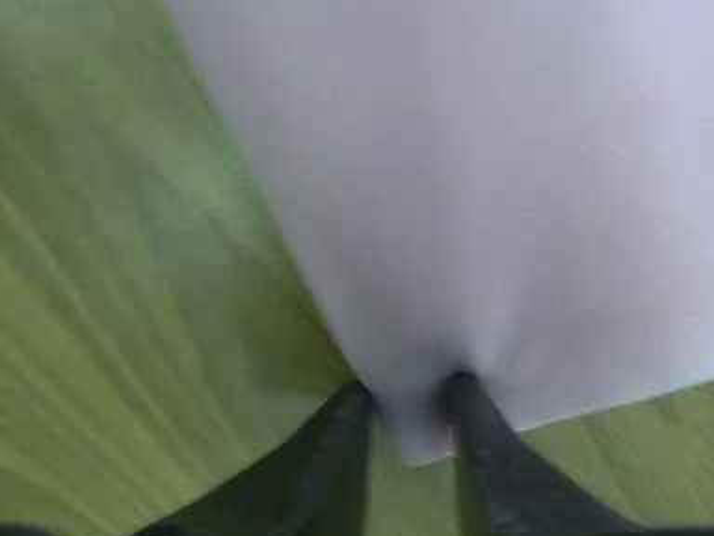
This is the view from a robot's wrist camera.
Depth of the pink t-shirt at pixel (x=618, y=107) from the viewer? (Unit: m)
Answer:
0.125 m.
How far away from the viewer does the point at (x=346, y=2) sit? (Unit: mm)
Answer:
121 mm.
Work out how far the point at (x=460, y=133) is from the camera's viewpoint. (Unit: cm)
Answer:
12.8 cm.
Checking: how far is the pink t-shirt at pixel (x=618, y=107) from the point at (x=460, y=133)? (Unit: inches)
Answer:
1.1 in.
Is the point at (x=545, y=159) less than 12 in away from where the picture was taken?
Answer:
Yes.
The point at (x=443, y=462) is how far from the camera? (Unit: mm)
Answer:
160 mm.
